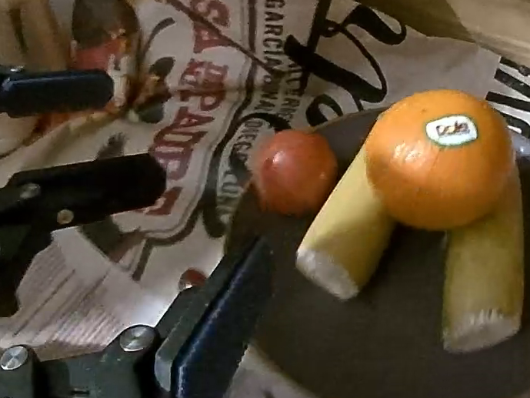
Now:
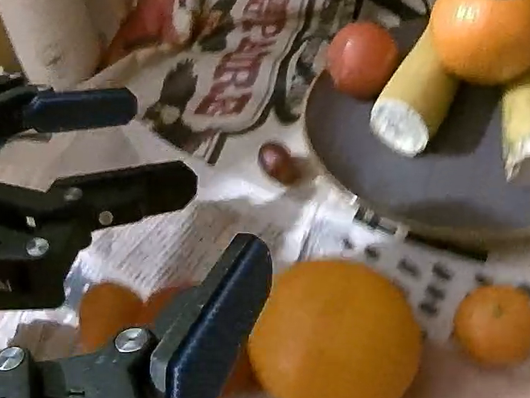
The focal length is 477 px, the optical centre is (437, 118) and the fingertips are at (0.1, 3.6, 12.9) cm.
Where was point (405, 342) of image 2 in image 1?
out of view
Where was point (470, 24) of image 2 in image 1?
[411, 168]
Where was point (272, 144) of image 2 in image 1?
[195, 271]
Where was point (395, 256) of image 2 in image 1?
out of view
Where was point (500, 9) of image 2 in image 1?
[446, 157]
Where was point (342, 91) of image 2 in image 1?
[269, 212]
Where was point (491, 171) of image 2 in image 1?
[427, 331]
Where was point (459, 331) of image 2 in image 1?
out of view
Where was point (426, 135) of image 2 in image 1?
[355, 288]
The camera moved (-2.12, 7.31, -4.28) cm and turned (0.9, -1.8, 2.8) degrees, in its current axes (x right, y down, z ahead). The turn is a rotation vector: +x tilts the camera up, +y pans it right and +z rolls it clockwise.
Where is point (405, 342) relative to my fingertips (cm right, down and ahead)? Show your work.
Match in image 1: out of view, so can't triangulate
Estimated depth ≈ 14.8 cm
Right of the camera ≈ -1.1 cm
Down from the camera ≈ 7.6 cm
From the fingertips = (right, down, depth) − fingertips = (-1.1, 7.6, 14.8) − (0.1, 3.6, 12.9) = (-1.2, 4.0, 1.9) cm
Between the fingers? no
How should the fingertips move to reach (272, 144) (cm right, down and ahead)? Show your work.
Match in image 1: (195, 271)
Lens distortion: too large to triangulate
Estimated depth ≈ 25.1 cm
Right of the camera ≈ -9.1 cm
Down from the camera ≈ 1.4 cm
From the fingertips = (right, down, depth) − fingertips = (-9.1, 1.4, 25.1) − (0.1, 3.6, 12.9) = (-9.2, -2.2, 12.2) cm
Between the fingers? no
